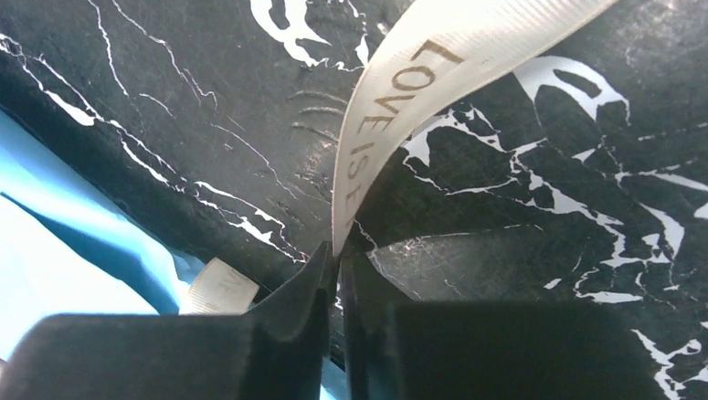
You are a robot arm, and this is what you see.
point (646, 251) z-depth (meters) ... 0.11
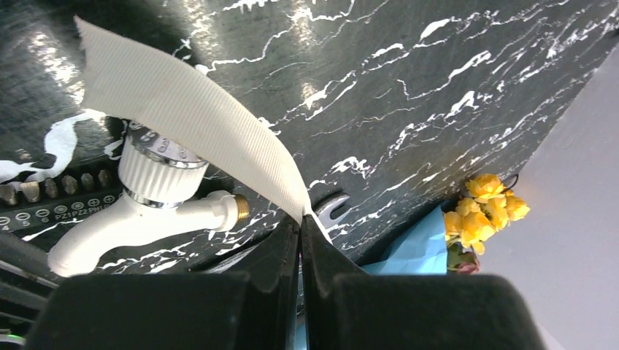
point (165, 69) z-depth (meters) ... 0.11
